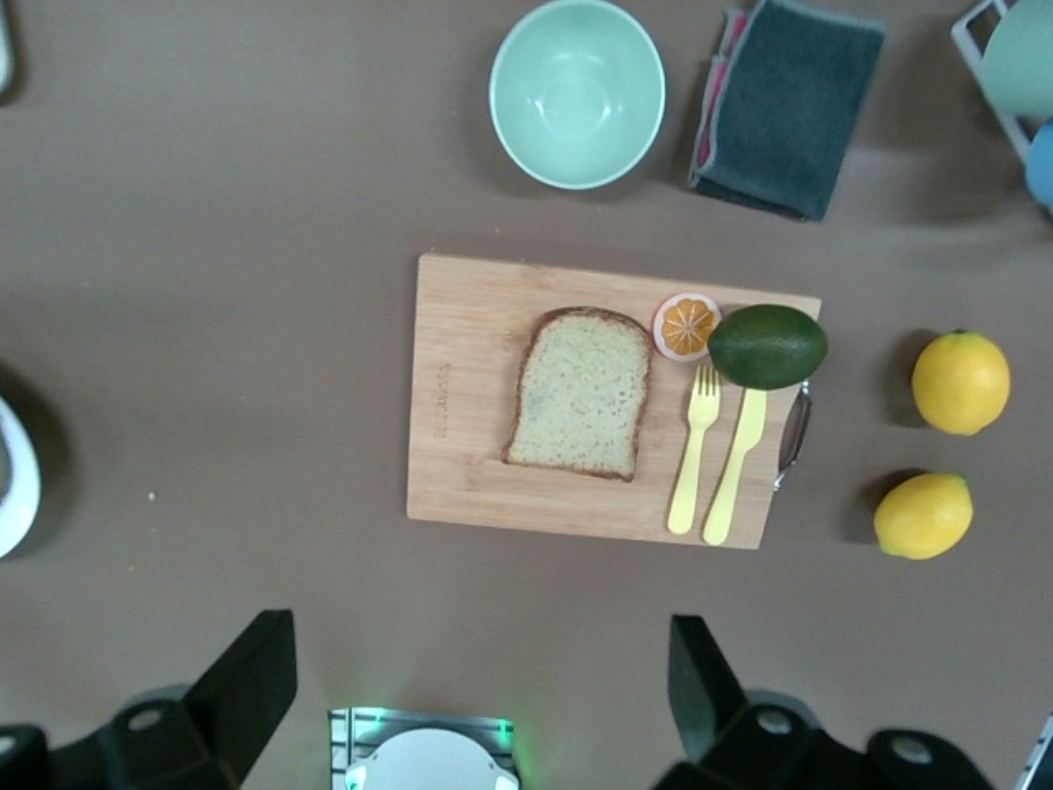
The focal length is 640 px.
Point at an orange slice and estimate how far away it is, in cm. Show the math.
Position in the image: (688, 316)
Edges: (671, 358), (696, 293)
Apparent span = √((696 − 671)² + (358 − 293)²) = 70 px
Actual span ≈ 5.5 cm
Depth = focal length × actual span / apparent span = 640 × 5.5 / 70 = 50.3 cm
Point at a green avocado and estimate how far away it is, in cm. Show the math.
Position in the image: (765, 346)
Edges: (708, 347), (826, 347)
Apparent span = 826 − 708 = 118 px
Actual span ≈ 8.5 cm
Depth = focal length × actual span / apparent span = 640 × 8.5 / 118 = 46.1 cm
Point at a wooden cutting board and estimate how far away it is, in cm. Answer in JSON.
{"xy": [481, 308], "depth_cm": 51.7}
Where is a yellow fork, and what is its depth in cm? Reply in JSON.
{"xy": [703, 407], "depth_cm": 53.4}
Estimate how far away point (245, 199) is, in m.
0.50
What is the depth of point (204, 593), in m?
0.62
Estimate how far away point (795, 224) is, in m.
0.51
